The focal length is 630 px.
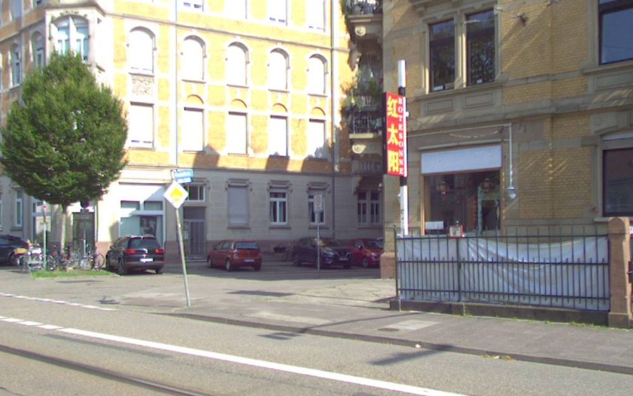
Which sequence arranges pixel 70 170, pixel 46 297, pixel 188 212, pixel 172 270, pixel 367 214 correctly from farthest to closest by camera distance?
pixel 367 214 → pixel 188 212 → pixel 172 270 → pixel 70 170 → pixel 46 297

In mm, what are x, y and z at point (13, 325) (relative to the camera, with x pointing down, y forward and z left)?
(2219, 11115, 5457)

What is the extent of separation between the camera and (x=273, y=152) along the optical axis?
3706cm

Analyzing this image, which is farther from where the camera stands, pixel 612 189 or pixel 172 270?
pixel 172 270

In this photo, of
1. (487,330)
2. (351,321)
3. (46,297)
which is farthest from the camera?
(46,297)

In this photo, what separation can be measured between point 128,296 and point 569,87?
13.4 metres

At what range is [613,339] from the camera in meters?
8.73

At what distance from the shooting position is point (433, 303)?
458 inches

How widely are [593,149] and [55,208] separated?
20.7 meters

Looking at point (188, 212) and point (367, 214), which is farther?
point (367, 214)

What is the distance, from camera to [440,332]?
967cm

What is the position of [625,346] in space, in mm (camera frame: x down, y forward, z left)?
(1886, 8207, -4032)

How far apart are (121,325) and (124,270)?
602 inches

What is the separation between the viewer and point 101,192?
1085 inches

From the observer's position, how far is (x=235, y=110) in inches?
1412

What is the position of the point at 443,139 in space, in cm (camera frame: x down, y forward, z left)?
(-160, 1809, -361)

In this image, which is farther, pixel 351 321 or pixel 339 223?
pixel 339 223

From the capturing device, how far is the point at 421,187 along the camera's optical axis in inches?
728

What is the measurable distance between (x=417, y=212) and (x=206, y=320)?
8.74 meters

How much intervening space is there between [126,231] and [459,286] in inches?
986

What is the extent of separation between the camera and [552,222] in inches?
634

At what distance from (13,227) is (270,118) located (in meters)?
15.9

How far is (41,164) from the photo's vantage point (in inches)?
972
